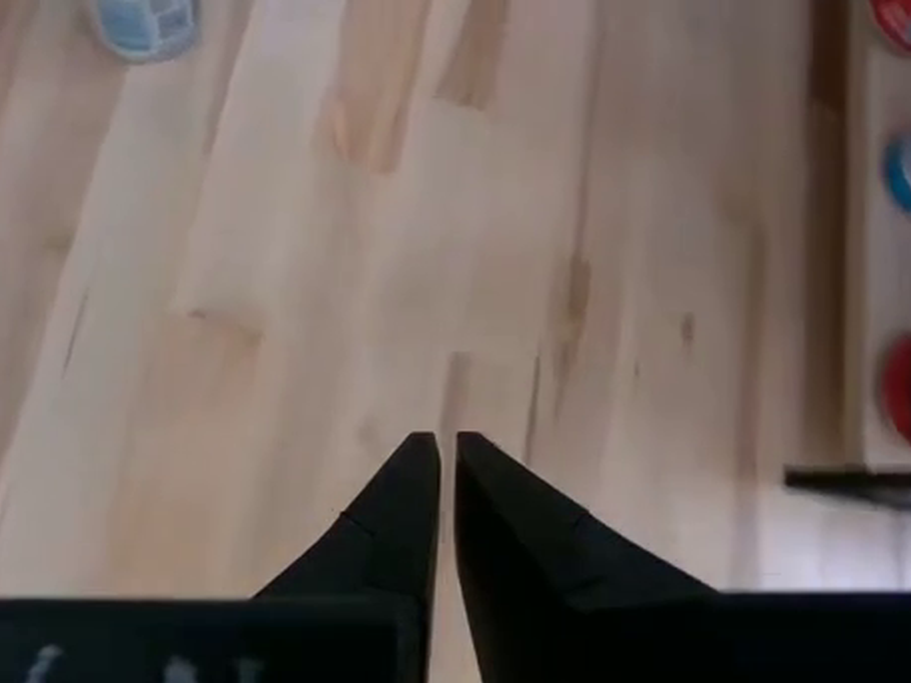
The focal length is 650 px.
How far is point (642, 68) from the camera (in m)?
0.370
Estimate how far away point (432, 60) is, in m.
0.339
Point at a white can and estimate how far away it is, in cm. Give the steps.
Pixel: (146, 28)
Edge pixels: (96, 30), (196, 30)
Size in the image = 196 - 96 = 100 px
Real size ≈ 4.2 cm
Distance from the camera = focal length × real size / size in the image = 650 × 4.2 / 100 = 27.3 cm
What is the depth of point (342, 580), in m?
0.060
